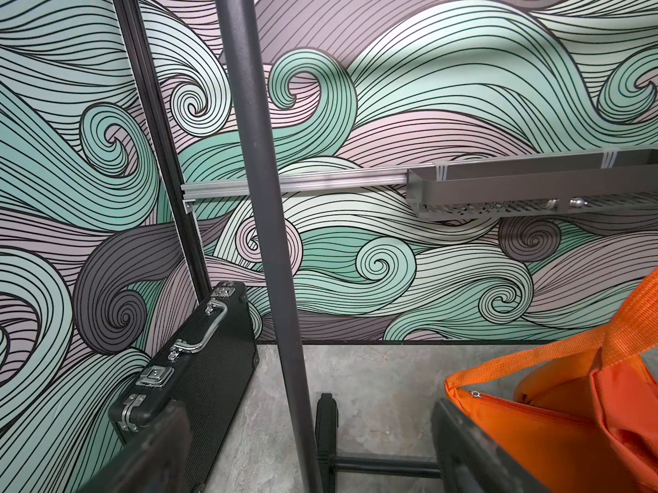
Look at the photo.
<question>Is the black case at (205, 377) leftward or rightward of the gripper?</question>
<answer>left</answer>
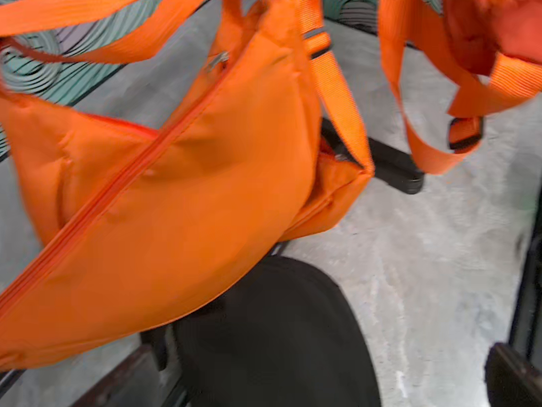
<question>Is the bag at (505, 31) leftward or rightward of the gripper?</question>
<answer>right</answer>
